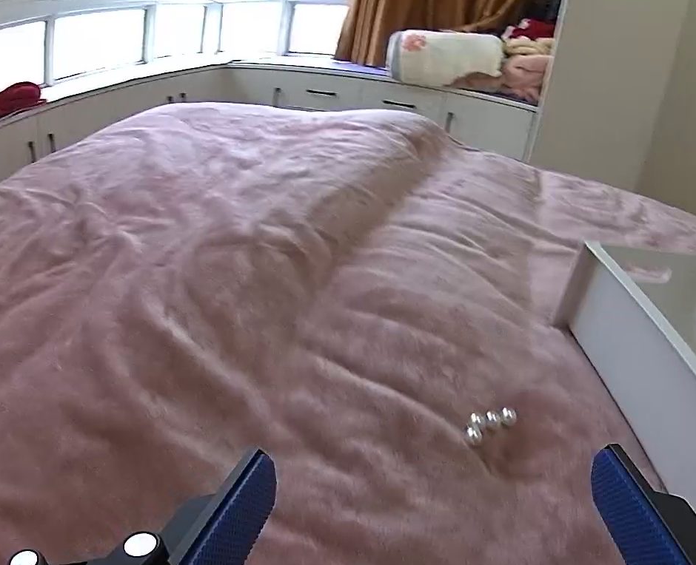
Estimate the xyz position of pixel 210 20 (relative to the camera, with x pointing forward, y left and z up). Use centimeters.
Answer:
(250.1, 95.1, 169.4)

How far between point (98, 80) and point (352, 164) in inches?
61.34

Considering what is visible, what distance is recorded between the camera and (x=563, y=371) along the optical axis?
1.152 ft

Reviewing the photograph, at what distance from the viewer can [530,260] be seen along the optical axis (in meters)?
0.524

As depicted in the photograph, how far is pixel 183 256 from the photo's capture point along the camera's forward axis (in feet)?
1.305

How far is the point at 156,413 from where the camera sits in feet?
0.832

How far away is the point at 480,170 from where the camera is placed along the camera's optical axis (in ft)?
2.463

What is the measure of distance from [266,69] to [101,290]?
1859 millimetres

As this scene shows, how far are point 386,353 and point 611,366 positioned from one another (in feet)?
0.650

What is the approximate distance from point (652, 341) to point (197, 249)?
0.391 metres

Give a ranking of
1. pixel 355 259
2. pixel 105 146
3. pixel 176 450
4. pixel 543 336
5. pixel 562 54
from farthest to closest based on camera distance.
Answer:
pixel 562 54 → pixel 105 146 → pixel 355 259 → pixel 543 336 → pixel 176 450

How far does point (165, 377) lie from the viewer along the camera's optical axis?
278mm

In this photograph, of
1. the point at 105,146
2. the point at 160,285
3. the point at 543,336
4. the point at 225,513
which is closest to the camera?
the point at 225,513

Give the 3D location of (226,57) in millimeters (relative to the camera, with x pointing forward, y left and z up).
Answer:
(2227, 705, 1236)

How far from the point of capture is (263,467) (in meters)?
0.109

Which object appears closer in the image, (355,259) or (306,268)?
(306,268)

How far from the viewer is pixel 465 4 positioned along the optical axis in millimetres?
1876

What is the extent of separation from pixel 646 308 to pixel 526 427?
5.14 inches

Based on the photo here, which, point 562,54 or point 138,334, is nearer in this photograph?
point 138,334

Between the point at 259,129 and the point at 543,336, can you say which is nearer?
the point at 543,336

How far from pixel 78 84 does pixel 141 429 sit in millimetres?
1802

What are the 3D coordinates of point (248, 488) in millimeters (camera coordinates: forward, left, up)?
(99, 25, -48)

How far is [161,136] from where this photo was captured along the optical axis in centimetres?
86.2
